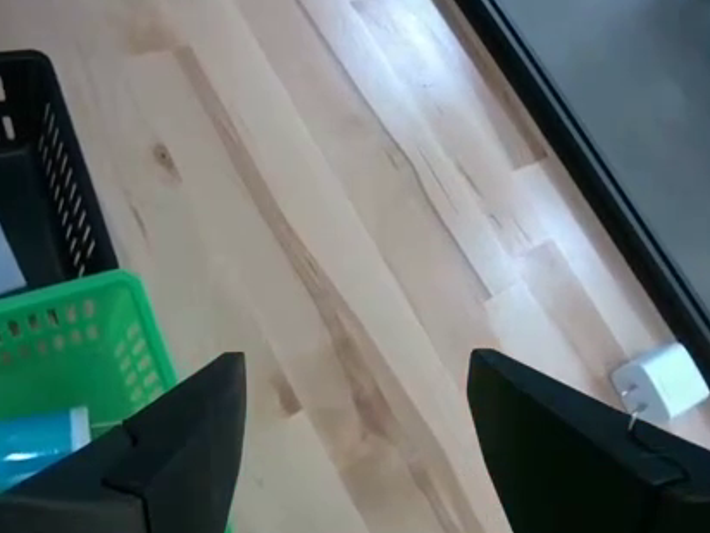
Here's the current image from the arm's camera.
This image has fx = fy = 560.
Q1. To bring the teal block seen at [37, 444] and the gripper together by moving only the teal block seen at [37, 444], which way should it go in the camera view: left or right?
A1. right

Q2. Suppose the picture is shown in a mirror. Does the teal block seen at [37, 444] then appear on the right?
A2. yes

